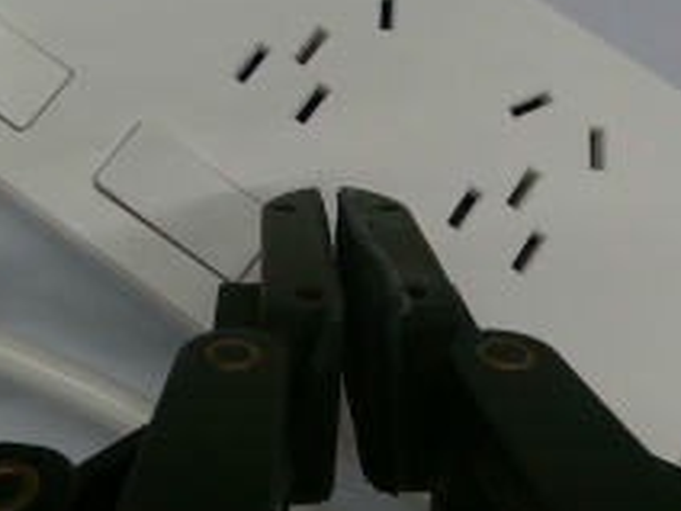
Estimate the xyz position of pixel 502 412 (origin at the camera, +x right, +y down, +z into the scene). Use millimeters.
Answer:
(15, 15, 66)

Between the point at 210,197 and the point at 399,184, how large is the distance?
32 mm

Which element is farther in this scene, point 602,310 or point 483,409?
point 602,310

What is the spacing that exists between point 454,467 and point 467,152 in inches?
2.39

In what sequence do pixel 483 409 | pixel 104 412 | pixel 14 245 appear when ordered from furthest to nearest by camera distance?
1. pixel 14 245
2. pixel 104 412
3. pixel 483 409

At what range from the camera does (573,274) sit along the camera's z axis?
118 millimetres

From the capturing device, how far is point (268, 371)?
6.9 cm

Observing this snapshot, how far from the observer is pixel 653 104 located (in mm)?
127

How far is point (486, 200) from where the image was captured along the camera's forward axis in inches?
4.68

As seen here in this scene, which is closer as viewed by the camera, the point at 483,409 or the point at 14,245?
the point at 483,409

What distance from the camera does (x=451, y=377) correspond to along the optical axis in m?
0.07

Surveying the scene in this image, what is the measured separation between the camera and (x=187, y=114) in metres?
0.12

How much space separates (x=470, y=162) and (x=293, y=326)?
56 millimetres

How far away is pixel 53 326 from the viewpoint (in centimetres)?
12.8

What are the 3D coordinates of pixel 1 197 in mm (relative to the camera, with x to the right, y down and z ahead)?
(-58, -10, 115)

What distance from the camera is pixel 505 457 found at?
0.204 feet

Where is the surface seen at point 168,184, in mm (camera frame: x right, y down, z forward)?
(-28, -12, 112)

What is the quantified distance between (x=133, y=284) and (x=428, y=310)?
0.05 metres

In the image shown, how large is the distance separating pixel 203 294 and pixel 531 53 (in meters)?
0.07

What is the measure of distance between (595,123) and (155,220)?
77 mm

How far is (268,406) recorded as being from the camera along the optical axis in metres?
0.06

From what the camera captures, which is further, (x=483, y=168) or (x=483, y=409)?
(x=483, y=168)

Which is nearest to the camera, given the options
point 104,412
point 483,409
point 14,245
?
point 483,409
